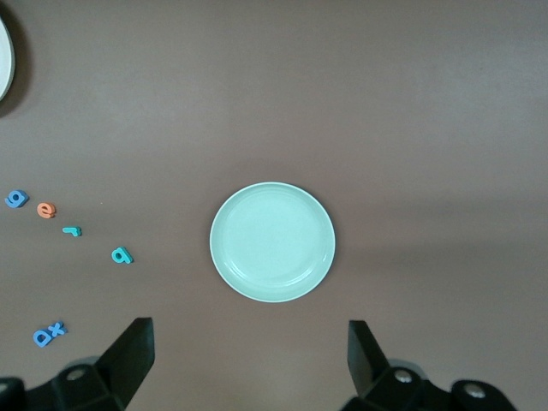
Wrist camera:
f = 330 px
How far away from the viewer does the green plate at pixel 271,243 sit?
It's about 54.3 cm away.
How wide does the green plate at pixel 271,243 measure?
Looks like 19.9 cm.
